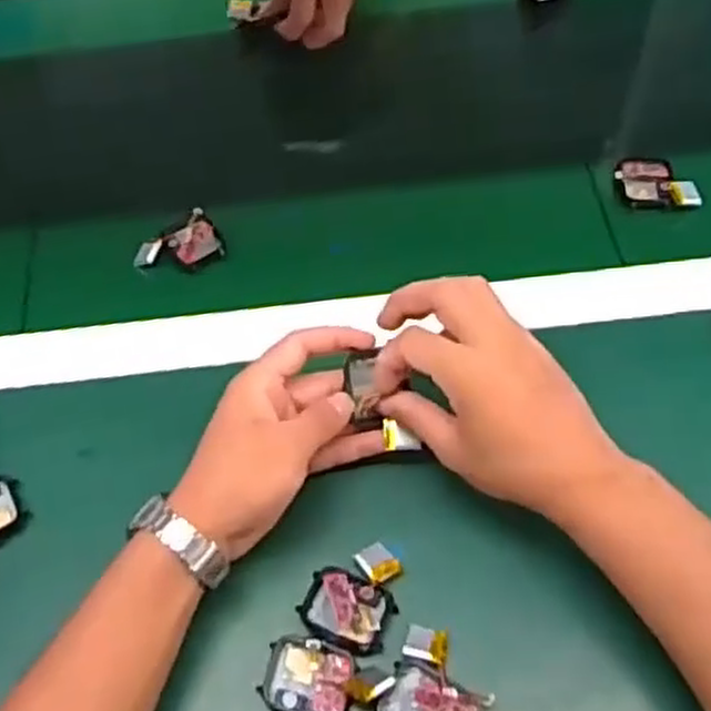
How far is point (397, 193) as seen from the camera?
0.63 m

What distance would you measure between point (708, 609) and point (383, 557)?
16.3 centimetres

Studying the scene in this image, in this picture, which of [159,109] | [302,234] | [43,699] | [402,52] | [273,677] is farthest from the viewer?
[402,52]

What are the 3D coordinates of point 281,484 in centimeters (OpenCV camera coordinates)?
(-3.7, 6.4, 42.6)

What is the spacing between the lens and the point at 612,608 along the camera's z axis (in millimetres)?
436

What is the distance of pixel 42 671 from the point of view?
1.296 ft

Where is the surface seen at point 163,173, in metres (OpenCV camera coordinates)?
(-0.182, -0.172, 0.807)

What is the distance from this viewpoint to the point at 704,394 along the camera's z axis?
1.757 ft

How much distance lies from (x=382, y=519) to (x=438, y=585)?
4.7 cm

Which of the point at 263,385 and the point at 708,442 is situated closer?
the point at 263,385

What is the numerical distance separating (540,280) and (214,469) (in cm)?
27.3

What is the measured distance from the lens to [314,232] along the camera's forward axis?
622 millimetres

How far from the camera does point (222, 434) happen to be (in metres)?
0.45

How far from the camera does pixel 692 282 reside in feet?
1.81

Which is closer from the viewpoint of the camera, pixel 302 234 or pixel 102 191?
pixel 302 234

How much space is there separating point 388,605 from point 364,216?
29.0cm

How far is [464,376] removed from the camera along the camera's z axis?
1.418 feet

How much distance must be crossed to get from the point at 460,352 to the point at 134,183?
18.77 inches

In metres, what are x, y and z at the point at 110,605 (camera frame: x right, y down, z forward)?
(-0.116, 0.118, 0.403)

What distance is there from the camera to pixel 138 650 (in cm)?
40.6

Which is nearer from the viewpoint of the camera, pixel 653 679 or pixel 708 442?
pixel 653 679

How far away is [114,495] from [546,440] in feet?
0.88

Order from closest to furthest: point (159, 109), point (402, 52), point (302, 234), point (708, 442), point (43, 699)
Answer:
point (43, 699), point (708, 442), point (302, 234), point (159, 109), point (402, 52)
